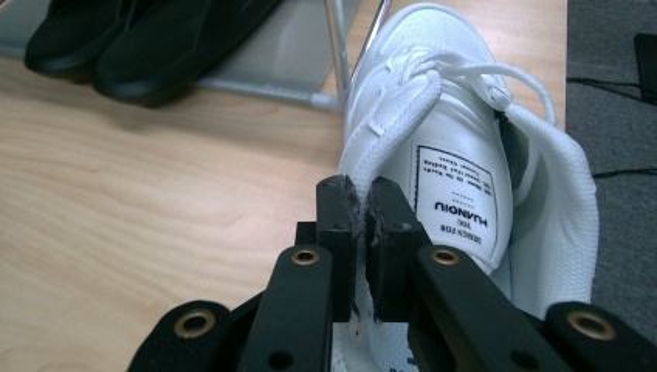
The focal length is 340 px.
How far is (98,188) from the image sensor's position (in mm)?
260

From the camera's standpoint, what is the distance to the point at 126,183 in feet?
0.852

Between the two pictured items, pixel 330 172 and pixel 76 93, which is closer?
pixel 330 172

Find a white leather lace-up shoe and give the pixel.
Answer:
(456, 148)

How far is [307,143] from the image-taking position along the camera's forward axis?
259 millimetres

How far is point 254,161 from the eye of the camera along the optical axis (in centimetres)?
25.6

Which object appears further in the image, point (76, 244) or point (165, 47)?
point (165, 47)

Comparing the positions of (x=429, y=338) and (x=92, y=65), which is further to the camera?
(x=92, y=65)

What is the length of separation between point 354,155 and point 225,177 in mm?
157

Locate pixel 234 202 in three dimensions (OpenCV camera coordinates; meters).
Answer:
(-0.066, 0.012, 0.240)

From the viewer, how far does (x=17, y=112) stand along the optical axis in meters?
0.317

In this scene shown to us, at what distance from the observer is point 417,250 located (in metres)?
0.079

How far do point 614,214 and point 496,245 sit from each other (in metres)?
1.025

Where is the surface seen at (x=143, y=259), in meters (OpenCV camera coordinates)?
(-0.124, 0.050, 0.226)

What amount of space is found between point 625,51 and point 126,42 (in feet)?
4.933

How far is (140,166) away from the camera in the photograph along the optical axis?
0.267 m

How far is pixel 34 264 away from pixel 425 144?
0.272 meters

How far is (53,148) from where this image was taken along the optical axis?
0.946ft
